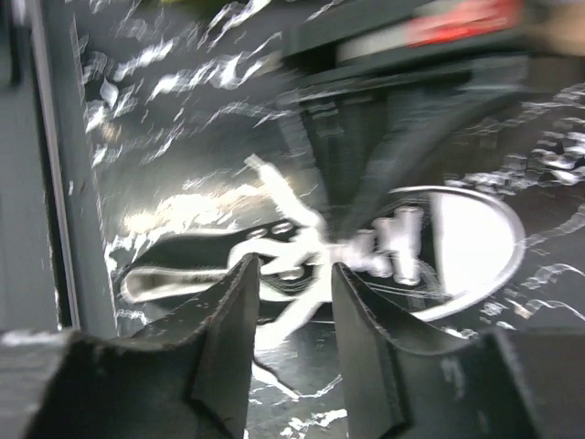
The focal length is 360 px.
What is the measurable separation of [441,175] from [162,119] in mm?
234

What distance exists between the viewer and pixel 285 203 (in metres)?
0.281

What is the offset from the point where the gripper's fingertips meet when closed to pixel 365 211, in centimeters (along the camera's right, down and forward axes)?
(3.6, -2.5, 2.7)

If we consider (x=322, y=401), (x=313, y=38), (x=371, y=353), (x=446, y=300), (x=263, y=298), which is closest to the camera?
(x=371, y=353)

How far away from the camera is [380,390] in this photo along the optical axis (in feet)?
0.204

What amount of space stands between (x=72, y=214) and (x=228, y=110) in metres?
0.159

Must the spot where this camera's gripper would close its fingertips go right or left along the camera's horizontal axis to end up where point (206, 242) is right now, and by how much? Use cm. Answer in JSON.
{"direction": "left", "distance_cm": 5.8}

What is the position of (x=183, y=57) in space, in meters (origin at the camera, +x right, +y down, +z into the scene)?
(-0.099, -0.146, 0.312)

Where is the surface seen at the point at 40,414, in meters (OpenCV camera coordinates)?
(-0.022, 0.016, 0.030)

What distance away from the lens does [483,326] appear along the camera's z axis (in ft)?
0.831

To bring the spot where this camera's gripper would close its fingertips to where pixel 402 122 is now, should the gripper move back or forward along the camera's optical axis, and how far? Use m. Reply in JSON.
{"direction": "back", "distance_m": 0.020}

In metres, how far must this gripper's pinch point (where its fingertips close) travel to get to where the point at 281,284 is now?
0.059

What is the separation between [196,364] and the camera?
6.0 centimetres

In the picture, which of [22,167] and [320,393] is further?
[22,167]

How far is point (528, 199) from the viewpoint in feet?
0.870

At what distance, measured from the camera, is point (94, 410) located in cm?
3.7

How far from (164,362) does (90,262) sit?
0.937 feet

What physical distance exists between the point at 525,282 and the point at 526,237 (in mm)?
33

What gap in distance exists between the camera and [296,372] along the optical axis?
25.9 cm

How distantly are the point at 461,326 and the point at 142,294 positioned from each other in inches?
8.49

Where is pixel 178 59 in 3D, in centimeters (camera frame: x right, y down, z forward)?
(-10.3, -14.3, 31.2)

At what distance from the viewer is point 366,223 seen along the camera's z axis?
0.620 feet

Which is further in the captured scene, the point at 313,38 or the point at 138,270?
the point at 138,270

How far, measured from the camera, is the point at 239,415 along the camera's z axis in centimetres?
10.4

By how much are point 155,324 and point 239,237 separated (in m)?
0.156

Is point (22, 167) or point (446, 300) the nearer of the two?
point (446, 300)

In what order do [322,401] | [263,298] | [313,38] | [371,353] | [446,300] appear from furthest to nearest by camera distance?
[322,401]
[446,300]
[263,298]
[313,38]
[371,353]
